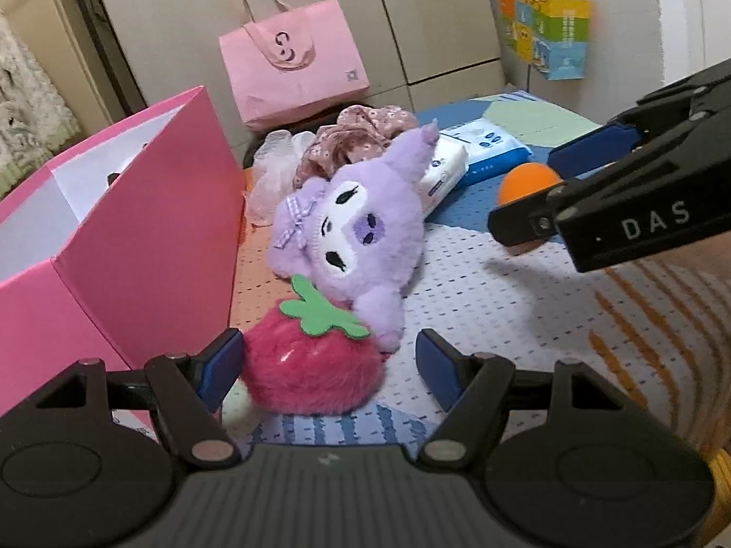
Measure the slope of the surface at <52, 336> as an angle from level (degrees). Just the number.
90
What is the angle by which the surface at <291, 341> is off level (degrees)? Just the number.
35
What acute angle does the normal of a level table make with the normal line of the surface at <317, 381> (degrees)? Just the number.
75
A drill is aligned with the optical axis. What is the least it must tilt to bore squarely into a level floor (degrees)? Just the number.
52
